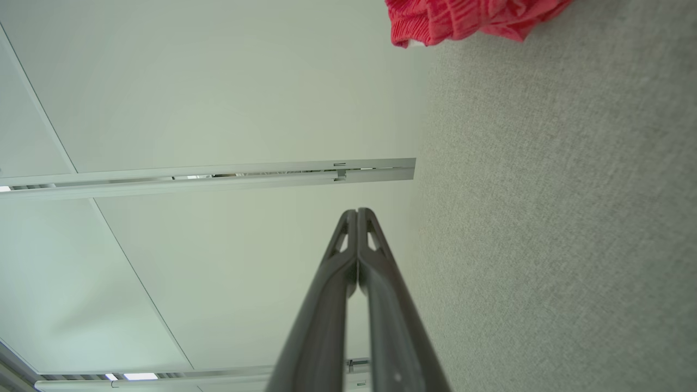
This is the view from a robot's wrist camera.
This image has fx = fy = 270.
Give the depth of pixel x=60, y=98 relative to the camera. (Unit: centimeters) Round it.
Around 67 cm
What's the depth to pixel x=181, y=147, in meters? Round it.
Around 0.75 m
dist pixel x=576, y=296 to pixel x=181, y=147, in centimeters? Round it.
Around 87 cm
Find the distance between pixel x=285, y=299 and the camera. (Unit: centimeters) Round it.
Around 110 cm
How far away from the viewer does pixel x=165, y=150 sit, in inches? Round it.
Around 30 in
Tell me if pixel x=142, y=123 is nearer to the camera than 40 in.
Yes
